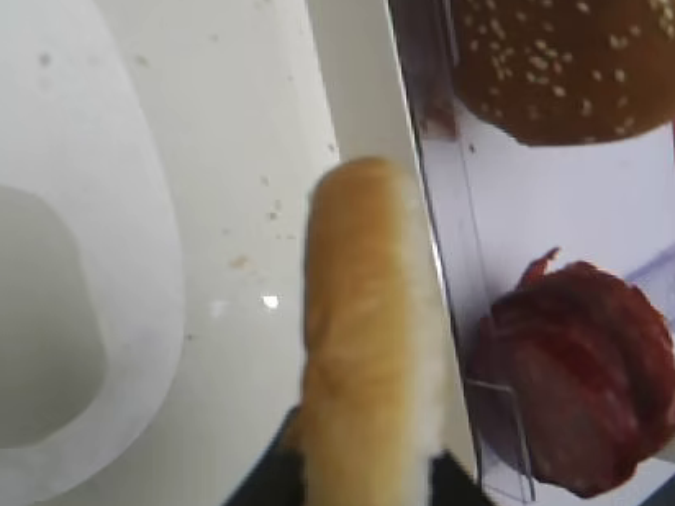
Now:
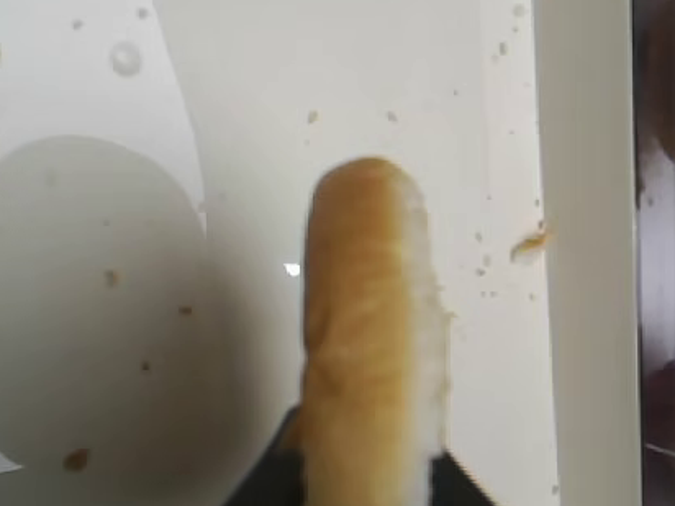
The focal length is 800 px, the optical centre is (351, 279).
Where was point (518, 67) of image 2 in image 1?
[285, 15]
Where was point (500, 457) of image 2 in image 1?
hidden
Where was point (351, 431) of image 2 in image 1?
moved
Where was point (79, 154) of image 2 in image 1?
out of view
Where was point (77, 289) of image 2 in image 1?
out of view
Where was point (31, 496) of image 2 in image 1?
out of view
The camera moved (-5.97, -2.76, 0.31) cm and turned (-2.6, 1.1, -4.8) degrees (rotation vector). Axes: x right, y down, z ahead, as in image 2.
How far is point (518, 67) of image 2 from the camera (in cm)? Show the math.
In image 1: (285, 15)
Lens distortion: small
Without the rotation = (285, 15) rotated by (2.6, -1.1, 4.8) degrees = (293, -32)
Parallax in x = 293 - 518 = -225 px
Pixels from centre = 293 - 351 = -58 px
Depth = (focal length × move right - pixels from centre × move ahead) / parallax = (800 × (-5.97) - (-58) × 0.31) / (-225) = (-4776 - (-17.98)) / (-225) = -4758.02 / (-225) = 21.1 cm
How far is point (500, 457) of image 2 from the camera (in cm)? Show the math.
In image 1: hidden, so can't triangulate
Depth ≈ 23.5 cm
